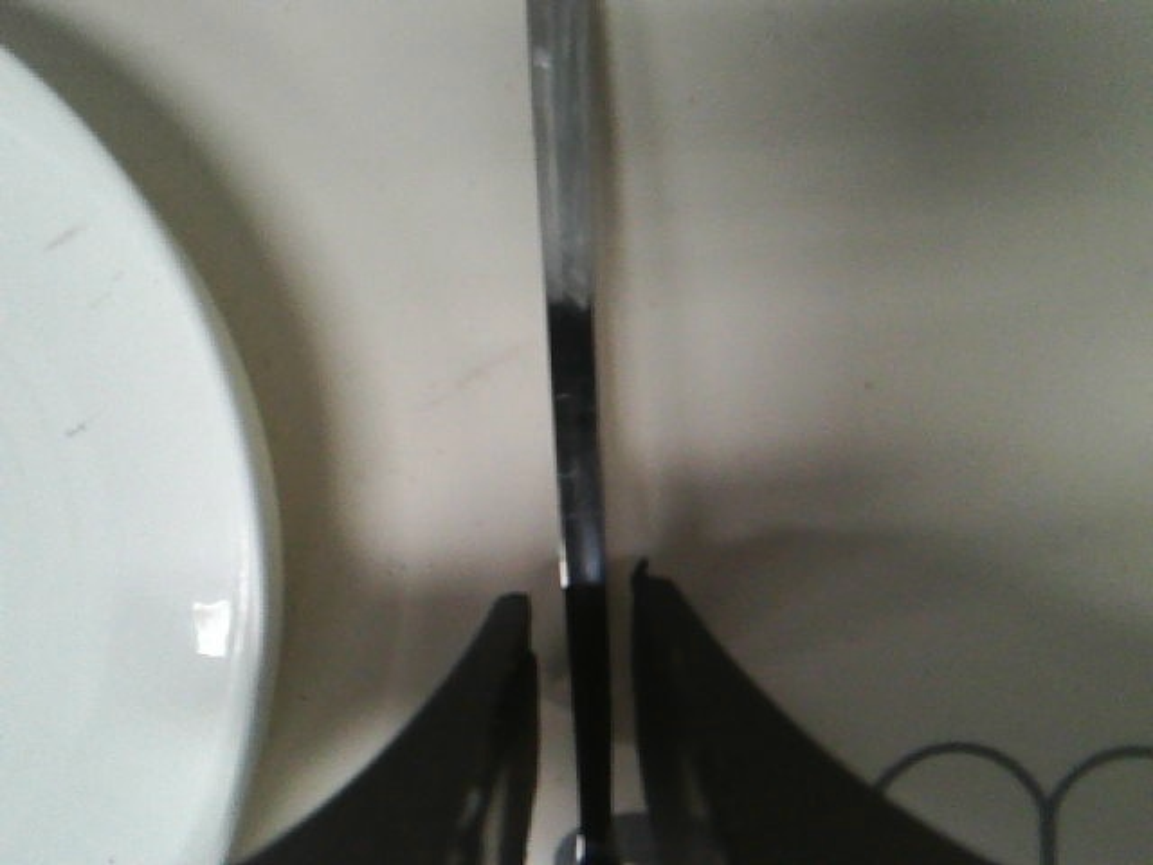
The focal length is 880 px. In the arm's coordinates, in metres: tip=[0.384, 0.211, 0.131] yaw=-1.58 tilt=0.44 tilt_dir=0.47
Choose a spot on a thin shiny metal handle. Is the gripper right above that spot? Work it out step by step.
Thin shiny metal handle: at (573, 418)
Spot straight below the gripper: (606, 639)
Error right in the picture ≈ -0.003 m
Error up in the picture ≈ 0.031 m
Picture right, in the arm's axes = (cos(yaw), sin(yaw)) = (cos(-1.58), sin(-1.58)) = (-0.009, -1.000)
Picture up, in the arm's axes = (-sin(yaw), cos(yaw)) = (1.000, -0.009)
Move = error right * picture right + error up * picture up = -0.003 * (-0.009, -1.000) + 0.031 * (1.000, -0.009) = (0.031, 0.003) m
Goal = tip + move = (0.384, 0.211) + (0.031, 0.003) = (0.415, 0.214) m
Distance to move = sqrt(0.031^2 + 0.003^2) = 0.031 m
Lined up (within 0.02 m)? 0.031 >= 0.02, so no
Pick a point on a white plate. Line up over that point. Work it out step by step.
White plate: at (137, 548)
Spot straight below the gripper: (606, 639)
Error right in the picture ≈ -0.072 m
Error up in the picture ≈ 0.012 m
Picture right, in the arm's axes = (cos(yaw), sin(yaw)) = (cos(-1.58), sin(-1.58)) = (-0.009, -1.000)
Picture up, in the arm's axes = (-sin(yaw), cos(yaw)) = (1.000, -0.009)
Move = error right * picture right + error up * picture up = -0.072 * (-0.009, -1.000) + 0.012 * (1.000, -0.009) = (0.013, 0.072) m
Goal = tip + move = (0.384, 0.211) + (0.013, 0.072) = (0.397, 0.283) m
Distance to move = sqrt(0.013^2 + 0.072^2) = 0.073 m
Lined up to begin with (within 0.02 m)? 0.073 >= 0.02, so no
